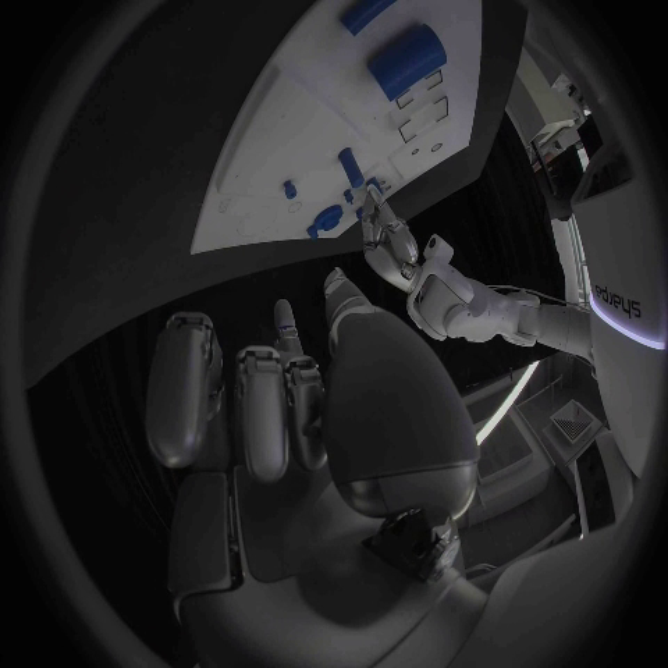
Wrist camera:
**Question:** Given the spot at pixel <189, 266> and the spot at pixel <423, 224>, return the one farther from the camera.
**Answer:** spot at pixel <423, 224>

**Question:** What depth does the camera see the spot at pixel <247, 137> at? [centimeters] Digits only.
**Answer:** 10.6

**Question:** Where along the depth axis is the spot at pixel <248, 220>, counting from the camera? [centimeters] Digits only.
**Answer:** 23.0

